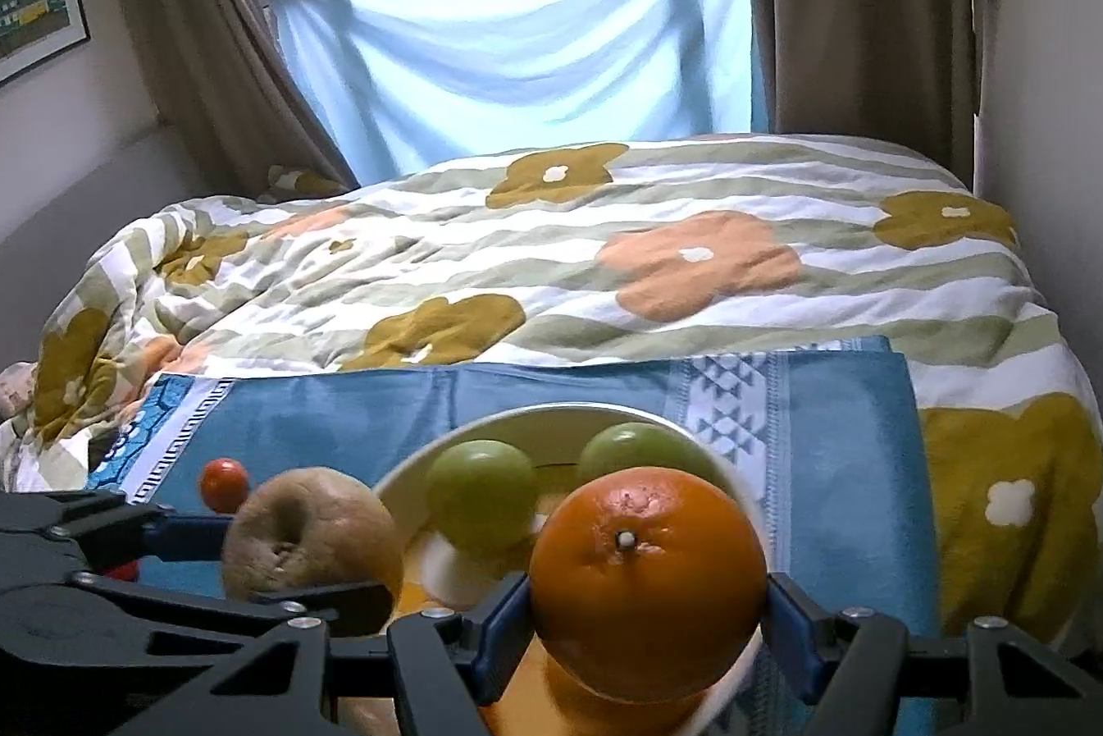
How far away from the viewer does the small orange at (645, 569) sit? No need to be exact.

Around 12 cm

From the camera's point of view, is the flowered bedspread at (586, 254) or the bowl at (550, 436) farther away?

The flowered bedspread

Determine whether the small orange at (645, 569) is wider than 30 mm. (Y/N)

Y

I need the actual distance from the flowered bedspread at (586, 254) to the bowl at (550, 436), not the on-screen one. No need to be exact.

Around 62 cm

